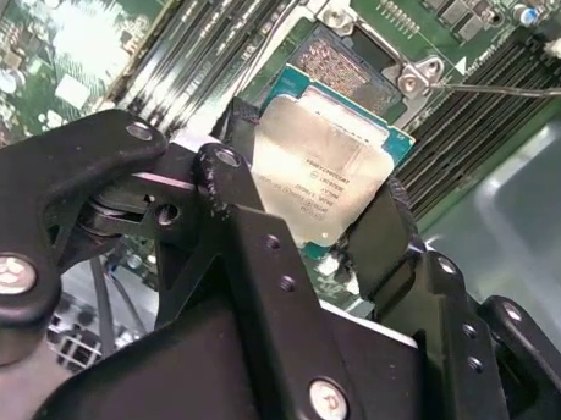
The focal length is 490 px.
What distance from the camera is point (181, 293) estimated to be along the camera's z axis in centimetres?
9.9

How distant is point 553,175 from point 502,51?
0.061 m

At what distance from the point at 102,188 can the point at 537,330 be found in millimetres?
104

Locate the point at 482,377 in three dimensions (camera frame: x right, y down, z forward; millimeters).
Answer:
(36, 30, 87)

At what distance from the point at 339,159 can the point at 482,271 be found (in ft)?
0.372

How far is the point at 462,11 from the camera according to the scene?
0.664ft

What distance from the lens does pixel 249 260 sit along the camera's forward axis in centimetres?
8.1

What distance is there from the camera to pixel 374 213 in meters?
0.151

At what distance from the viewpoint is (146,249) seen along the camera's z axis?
274 mm

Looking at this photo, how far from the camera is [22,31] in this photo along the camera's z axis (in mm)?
212

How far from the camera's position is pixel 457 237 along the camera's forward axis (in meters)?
0.245

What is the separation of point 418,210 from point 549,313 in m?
0.090

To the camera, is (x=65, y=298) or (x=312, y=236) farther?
(x=65, y=298)

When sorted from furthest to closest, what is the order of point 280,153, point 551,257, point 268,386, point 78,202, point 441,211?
point 441,211 → point 551,257 → point 280,153 → point 78,202 → point 268,386

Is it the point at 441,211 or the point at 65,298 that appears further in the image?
the point at 65,298

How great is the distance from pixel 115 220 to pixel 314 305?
4.8 cm

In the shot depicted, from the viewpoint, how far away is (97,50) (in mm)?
217

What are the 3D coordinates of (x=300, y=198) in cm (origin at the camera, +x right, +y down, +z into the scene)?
(0.6, -0.4, 15.2)

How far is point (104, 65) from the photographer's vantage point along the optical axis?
22.1 cm

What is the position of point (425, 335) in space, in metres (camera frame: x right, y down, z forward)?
(0.029, 0.025, 0.099)

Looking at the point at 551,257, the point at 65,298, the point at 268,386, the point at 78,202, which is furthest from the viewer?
the point at 65,298

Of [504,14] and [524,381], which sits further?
[504,14]

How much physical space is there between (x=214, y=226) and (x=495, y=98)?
0.601 ft
